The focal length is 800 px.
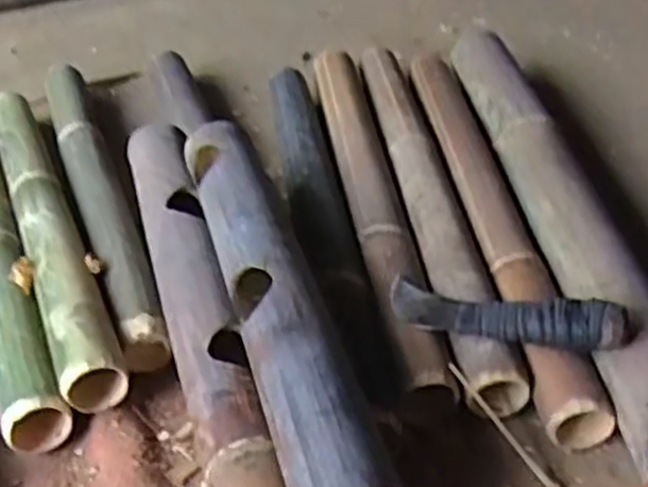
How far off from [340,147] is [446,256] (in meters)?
0.254

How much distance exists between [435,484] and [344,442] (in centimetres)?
15.1

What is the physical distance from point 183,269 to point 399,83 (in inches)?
18.97

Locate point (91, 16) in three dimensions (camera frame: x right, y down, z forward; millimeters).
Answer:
(-427, -417, 1473)

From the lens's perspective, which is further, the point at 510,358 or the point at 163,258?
the point at 163,258

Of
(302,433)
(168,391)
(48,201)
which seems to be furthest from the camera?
(48,201)

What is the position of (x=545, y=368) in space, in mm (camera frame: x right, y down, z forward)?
(188, 106, 684)

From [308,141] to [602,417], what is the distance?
46.6 centimetres

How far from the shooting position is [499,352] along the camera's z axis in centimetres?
69.0

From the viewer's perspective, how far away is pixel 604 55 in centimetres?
122.1

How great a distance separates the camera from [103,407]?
70.3 cm

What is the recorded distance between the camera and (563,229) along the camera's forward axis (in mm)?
802

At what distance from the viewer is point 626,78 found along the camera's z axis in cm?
112.8

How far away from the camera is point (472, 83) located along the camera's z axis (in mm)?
1080

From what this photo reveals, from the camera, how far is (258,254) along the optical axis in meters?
0.683

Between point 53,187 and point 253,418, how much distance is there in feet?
1.459

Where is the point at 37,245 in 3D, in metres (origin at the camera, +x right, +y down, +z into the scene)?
(-0.300, 0.002, 0.832)

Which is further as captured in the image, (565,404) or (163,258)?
(163,258)

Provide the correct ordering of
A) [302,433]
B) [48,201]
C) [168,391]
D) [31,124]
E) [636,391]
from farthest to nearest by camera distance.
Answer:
[31,124] → [48,201] → [168,391] → [636,391] → [302,433]

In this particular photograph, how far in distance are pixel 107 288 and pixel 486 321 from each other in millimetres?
371

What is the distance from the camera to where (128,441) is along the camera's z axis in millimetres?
686

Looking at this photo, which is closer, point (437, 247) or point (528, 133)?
point (437, 247)

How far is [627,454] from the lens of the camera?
0.663 metres
